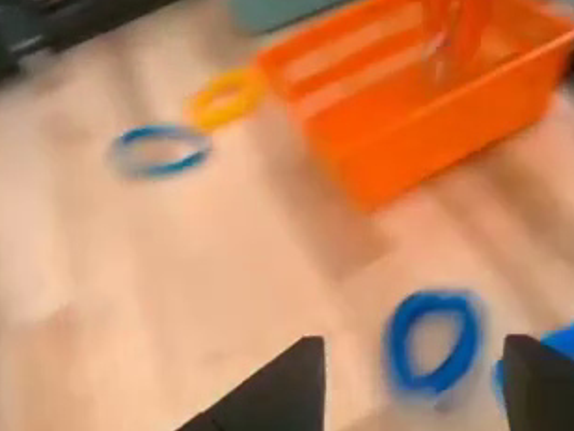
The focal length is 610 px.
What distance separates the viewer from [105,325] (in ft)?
1.112

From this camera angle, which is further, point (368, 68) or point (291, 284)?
point (368, 68)

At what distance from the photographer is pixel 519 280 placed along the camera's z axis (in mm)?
277

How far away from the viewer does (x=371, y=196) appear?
1.063ft

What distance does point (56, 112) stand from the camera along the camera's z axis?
503 millimetres

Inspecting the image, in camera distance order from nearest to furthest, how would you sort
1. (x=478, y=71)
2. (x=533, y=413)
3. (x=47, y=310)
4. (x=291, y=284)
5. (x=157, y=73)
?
(x=533, y=413) → (x=291, y=284) → (x=47, y=310) → (x=478, y=71) → (x=157, y=73)

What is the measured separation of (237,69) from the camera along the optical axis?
0.466m

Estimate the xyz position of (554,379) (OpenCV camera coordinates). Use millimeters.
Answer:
(37, 23, 79)

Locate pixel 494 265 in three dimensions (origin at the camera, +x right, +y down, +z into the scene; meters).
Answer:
(0.103, 0.025, 0.287)

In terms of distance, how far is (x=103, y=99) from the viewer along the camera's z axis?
497 millimetres

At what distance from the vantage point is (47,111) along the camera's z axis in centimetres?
50.9

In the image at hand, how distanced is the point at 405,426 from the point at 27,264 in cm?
26.1

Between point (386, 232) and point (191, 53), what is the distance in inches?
10.36

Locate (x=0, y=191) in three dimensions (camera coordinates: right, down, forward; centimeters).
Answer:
(-19.9, -1.6, 45.4)

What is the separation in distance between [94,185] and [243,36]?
0.565 feet

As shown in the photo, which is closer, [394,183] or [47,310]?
[394,183]

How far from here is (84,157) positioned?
17.77 inches

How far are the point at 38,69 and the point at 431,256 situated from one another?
40.5 centimetres

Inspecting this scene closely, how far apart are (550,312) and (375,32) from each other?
0.207m

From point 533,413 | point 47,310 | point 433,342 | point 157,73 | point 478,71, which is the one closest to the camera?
point 533,413

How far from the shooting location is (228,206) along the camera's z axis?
37.4 cm

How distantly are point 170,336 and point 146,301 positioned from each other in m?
0.032

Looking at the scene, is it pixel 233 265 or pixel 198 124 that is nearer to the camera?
pixel 233 265
